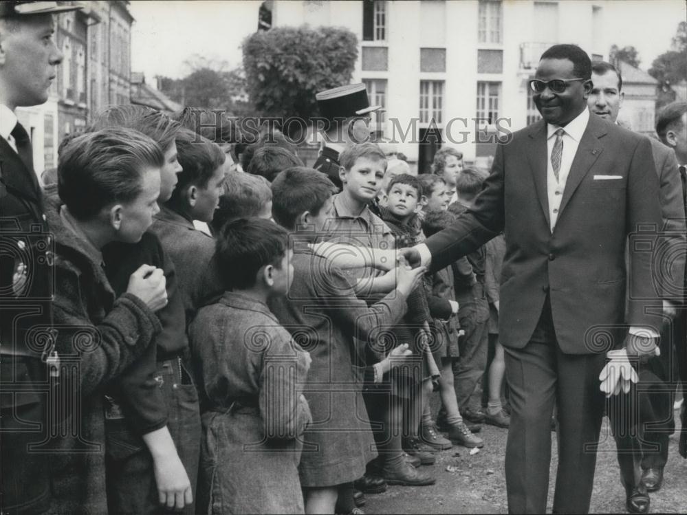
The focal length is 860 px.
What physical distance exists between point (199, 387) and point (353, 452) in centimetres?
87

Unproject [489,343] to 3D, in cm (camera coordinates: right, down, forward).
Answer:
(121, 71, 715)

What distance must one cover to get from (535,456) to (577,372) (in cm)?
43

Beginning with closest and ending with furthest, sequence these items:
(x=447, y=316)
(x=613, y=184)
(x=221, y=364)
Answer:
(x=221, y=364), (x=613, y=184), (x=447, y=316)

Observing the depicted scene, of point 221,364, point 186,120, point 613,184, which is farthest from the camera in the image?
point 186,120

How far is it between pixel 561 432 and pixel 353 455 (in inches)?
37.9

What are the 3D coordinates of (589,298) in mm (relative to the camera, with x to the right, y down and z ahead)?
(1125, 185, 3930)

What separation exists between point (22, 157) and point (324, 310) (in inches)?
64.7

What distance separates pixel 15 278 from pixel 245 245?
3.24ft

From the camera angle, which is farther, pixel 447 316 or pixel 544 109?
pixel 447 316

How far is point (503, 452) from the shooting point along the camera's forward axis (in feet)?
19.5

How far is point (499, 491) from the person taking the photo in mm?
5090

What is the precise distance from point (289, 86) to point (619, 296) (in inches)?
1074

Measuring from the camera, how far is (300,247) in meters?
3.97

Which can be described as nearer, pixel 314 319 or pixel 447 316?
pixel 314 319

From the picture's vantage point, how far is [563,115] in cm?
403

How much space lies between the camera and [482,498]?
4985 mm

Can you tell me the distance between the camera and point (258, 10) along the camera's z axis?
103ft

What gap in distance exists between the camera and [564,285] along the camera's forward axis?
393 centimetres

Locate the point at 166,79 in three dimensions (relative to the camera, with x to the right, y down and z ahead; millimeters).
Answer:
(-13330, -13434, 64870)

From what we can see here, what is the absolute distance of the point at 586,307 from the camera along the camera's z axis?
12.9 feet

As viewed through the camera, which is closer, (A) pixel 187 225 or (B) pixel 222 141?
(A) pixel 187 225

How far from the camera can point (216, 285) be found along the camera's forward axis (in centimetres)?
346
